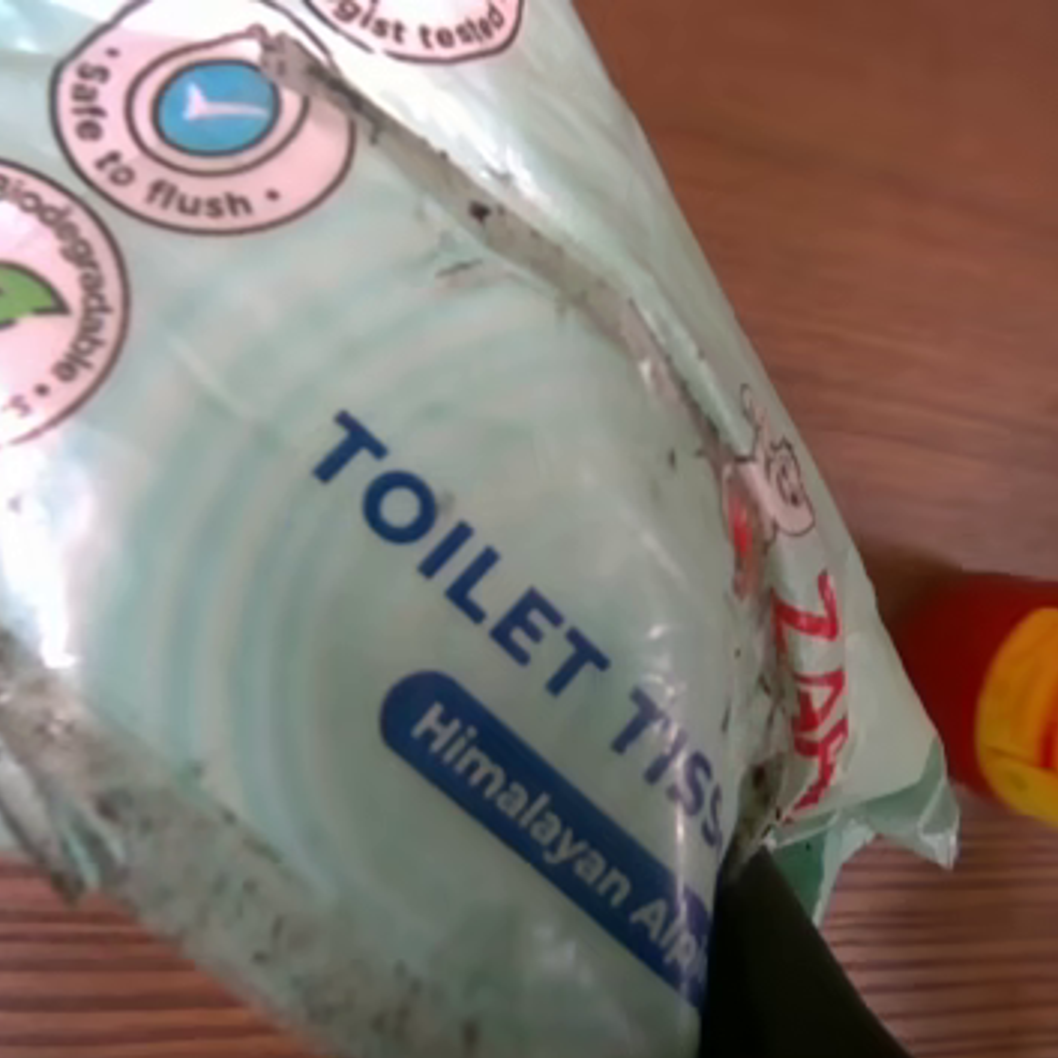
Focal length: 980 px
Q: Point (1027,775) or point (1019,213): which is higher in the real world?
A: Point (1027,775)
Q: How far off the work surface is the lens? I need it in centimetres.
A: 23.8 centimeters
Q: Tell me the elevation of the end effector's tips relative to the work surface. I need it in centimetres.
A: 15.3 centimeters
